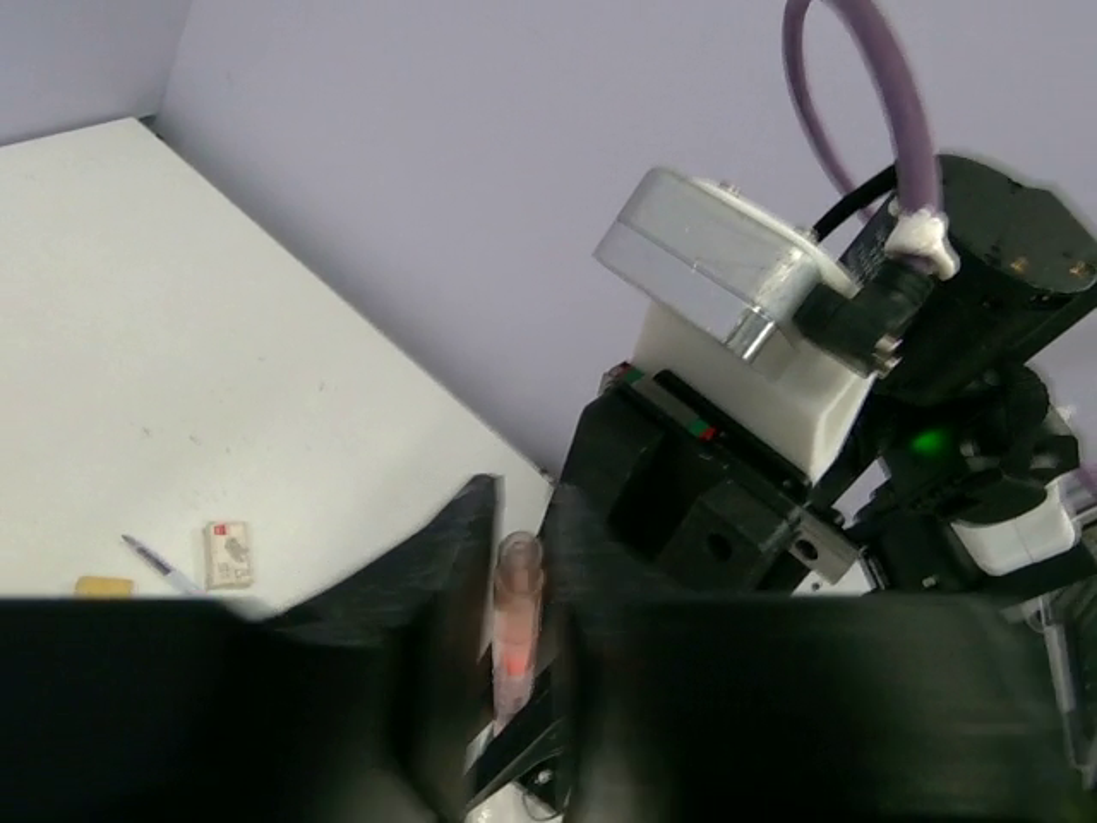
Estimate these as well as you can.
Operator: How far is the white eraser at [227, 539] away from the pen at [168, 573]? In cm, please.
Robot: 5
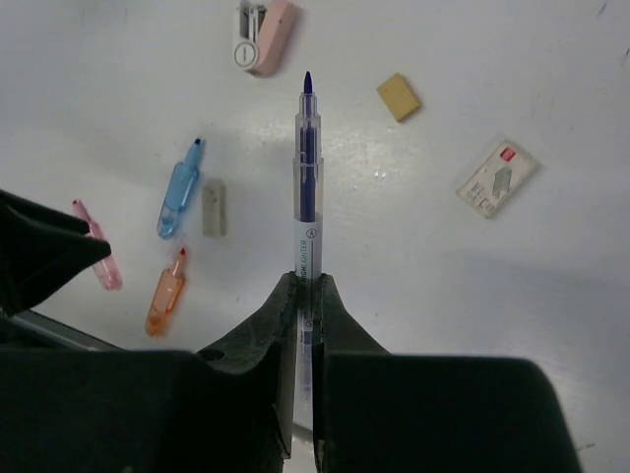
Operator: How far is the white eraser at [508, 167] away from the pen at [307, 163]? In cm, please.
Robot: 22
